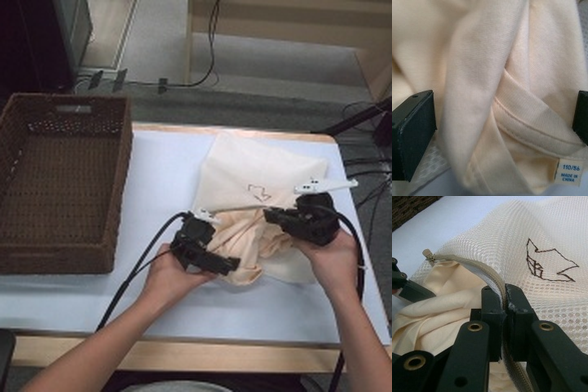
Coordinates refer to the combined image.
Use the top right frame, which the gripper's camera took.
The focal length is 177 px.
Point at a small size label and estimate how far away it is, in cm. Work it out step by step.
Pixel: (570, 171)
Edge pixels: (567, 184), (570, 160)
Span in the image = sqrt((570 - 567)**2 + (184 - 160)**2) = 24 px
True span ~ 1.3 cm
Distance = focal length * true span / span in the image = 177 * 1.3 / 24 = 9.6 cm
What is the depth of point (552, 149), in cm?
8.7
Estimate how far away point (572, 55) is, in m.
0.096
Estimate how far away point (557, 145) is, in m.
0.087
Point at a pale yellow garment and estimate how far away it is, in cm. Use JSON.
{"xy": [510, 94], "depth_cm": 8.5}
